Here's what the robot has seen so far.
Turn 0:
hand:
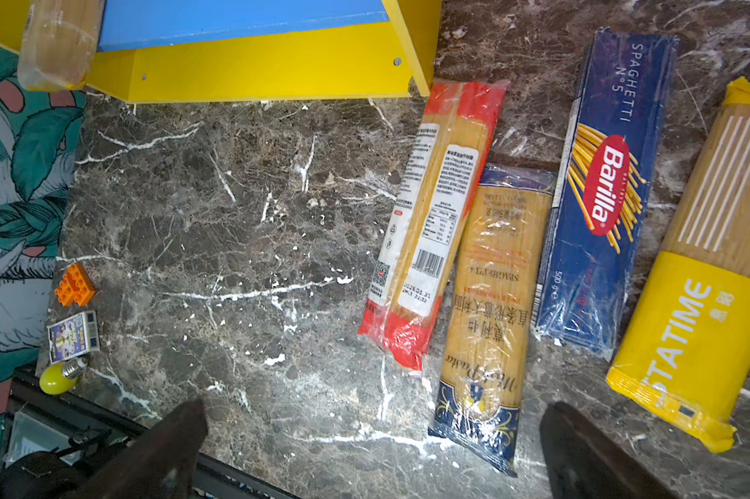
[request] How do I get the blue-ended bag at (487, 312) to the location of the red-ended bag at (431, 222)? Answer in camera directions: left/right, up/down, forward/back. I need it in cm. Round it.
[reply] left: 5 cm / up: 8 cm / forward: 2 cm
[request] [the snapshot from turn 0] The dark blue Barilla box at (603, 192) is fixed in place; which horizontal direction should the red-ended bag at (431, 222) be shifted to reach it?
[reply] right
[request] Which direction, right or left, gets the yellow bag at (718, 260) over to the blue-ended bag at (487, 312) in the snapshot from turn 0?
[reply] left
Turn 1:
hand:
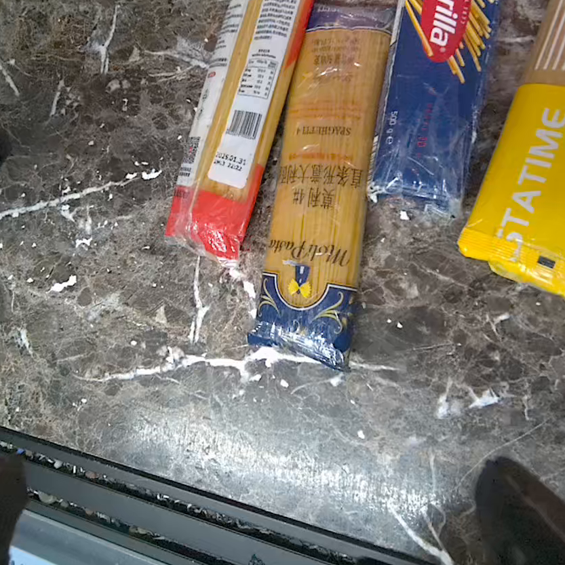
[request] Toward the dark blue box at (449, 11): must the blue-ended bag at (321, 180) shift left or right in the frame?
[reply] right
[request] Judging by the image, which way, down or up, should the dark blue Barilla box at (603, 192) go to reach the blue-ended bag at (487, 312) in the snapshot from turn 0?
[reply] down
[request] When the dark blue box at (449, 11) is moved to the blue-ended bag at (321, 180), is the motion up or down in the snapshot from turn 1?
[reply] down
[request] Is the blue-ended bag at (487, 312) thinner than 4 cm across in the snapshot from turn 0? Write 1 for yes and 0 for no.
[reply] 0
